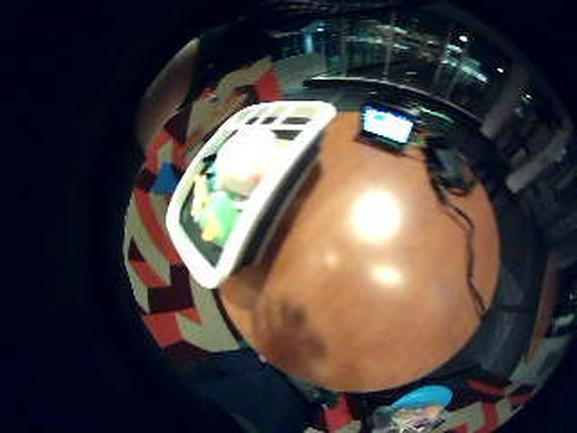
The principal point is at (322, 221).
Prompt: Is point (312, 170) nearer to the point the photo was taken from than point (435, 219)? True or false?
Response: False

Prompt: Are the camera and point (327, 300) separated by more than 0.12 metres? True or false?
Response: True

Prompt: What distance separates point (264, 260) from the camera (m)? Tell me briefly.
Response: 0.272 metres, roughly.

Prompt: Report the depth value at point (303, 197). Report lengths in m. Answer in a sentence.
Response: I'd say 0.295 metres.

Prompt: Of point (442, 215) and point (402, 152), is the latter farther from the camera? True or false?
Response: True

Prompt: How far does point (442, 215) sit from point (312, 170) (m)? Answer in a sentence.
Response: The distance is about 0.312 metres.

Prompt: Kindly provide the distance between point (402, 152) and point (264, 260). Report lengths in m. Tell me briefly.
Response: 0.418 metres

